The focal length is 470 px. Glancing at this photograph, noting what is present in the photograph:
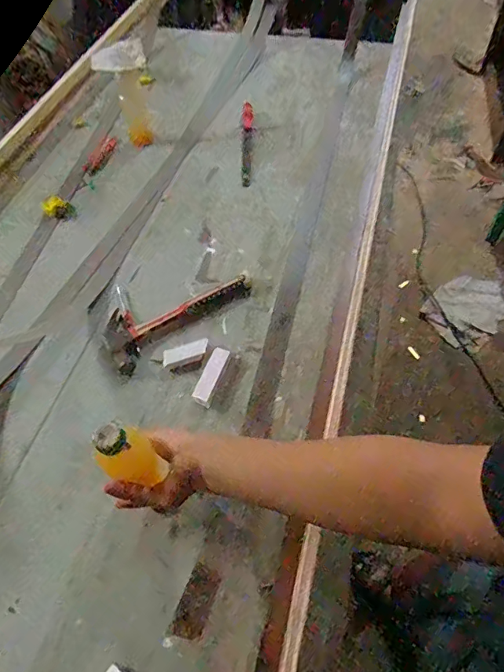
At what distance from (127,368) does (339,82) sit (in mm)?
1001

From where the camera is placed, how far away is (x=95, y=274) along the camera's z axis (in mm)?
879

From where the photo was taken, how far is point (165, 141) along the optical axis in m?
1.118

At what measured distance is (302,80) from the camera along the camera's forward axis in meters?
1.264

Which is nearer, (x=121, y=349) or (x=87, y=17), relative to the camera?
(x=121, y=349)

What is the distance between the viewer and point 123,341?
765 mm

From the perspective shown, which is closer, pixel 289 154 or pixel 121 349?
pixel 121 349

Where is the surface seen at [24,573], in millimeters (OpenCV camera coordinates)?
(-287, 299, 586)

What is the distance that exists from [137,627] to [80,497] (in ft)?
0.594

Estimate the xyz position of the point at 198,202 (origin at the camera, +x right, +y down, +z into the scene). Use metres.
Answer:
(-0.114, -0.287, 1.000)

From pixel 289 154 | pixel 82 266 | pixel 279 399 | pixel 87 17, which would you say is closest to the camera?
pixel 279 399

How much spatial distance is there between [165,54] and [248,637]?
1443 mm

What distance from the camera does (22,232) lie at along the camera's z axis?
100.0 cm

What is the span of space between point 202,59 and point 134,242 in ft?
2.502

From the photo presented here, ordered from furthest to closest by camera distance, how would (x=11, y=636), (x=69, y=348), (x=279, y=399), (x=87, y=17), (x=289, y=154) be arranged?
(x=87, y=17) > (x=289, y=154) > (x=69, y=348) > (x=279, y=399) > (x=11, y=636)

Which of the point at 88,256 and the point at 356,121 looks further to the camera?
the point at 356,121

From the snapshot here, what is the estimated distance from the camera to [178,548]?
58.4cm

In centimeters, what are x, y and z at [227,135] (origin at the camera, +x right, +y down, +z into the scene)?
(-5.9, -48.2, 111.8)

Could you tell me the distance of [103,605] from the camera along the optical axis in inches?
21.79

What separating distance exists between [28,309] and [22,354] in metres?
0.084

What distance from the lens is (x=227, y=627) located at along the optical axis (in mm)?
529

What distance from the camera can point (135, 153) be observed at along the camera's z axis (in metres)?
1.101

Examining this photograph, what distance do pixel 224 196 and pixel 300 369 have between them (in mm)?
470
